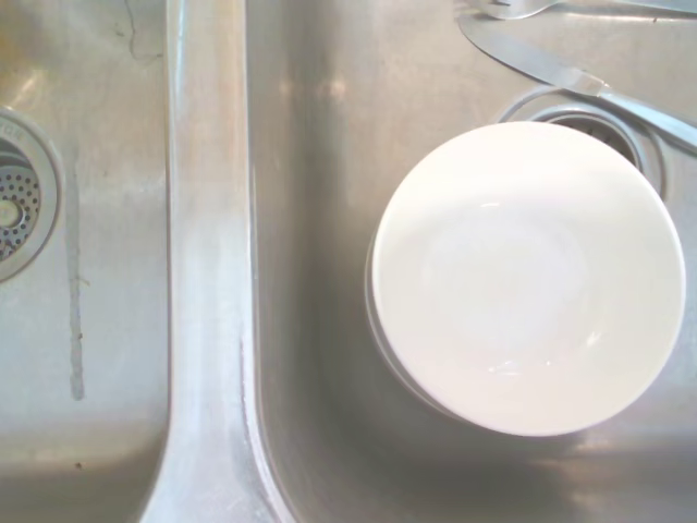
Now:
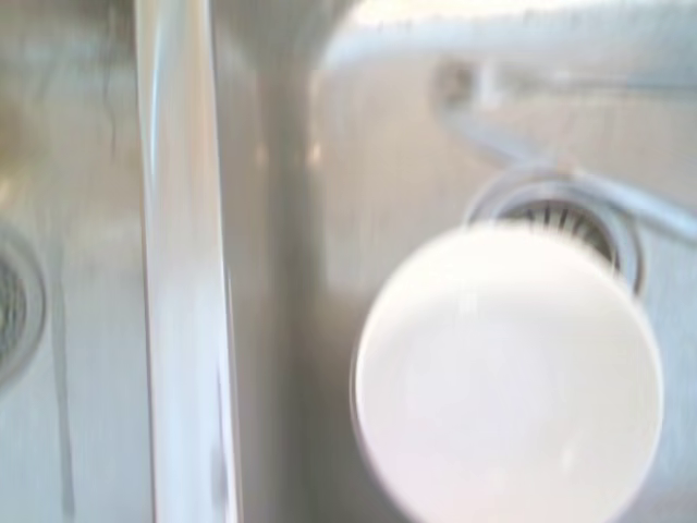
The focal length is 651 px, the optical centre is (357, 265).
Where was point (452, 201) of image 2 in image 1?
[474, 118]
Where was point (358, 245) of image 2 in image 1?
[377, 159]
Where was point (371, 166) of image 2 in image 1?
[394, 79]
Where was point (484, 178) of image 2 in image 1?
[507, 96]
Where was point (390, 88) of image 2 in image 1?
[416, 0]
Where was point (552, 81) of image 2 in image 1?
[582, 0]
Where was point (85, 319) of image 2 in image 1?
[99, 220]
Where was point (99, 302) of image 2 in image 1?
[114, 204]
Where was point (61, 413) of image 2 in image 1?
[72, 312]
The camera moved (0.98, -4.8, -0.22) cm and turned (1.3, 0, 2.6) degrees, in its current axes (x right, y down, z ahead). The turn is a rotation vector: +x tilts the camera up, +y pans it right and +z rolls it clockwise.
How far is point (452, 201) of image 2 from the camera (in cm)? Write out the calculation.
Same point in image 1: (474, 118)
Lens distortion: small
Without the rotation = (474, 118) rotated by (-1.3, 0, -2.6) degrees = (467, 128)
Parallax in y = 128 - 201 = -73 px
Pixels from centre = 128 - 265 = -137 px
Depth = (focal length * move down - pixels from centre * move ahead) / parallax = (651 * (-4.8) - (-137) * (-0.22)) / (-73) = (-3124.8 - 30.14) / (-73) = -3154.94 / (-73) = 43.2 cm
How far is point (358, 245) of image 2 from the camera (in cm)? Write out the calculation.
Same point in image 1: (377, 159)
Lens distortion: small
Without the rotation = (377, 159) rotated by (-1.3, 0, -2.6) degrees = (372, 173)
Parallax in y = 173 - 245 = -72 px
Pixels from centre = 173 - 265 = -92 px
Depth = (focal length * move down - pixels from centre * move ahead) / parallax = (651 * (-4.8) - (-92) * (-0.22)) / (-72) = (-3124.8 - 20.24) / (-72) = -3145.04 / (-72) = 43.7 cm
